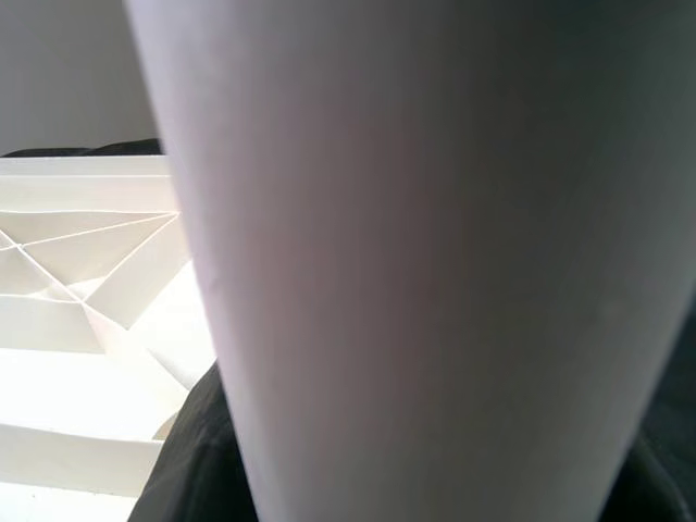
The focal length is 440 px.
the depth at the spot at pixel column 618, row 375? 2.5 inches
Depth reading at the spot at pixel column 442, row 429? 2.2 inches
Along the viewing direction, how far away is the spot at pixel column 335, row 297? 2.0 inches
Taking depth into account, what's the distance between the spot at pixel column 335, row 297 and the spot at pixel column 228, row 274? 0.7 inches
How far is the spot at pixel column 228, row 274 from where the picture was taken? 2.4 inches
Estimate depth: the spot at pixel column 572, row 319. 2.0 inches
